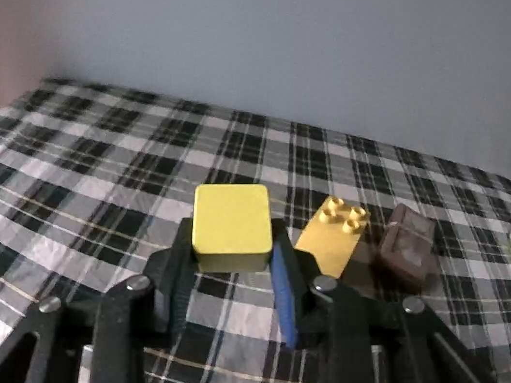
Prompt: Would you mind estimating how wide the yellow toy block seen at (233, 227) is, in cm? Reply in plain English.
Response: The yellow toy block seen at (233, 227) measures 2.9 centimeters across.

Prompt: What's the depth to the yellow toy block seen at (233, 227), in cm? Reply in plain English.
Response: The distance between the lens and the yellow toy block seen at (233, 227) is 10.5 centimeters.

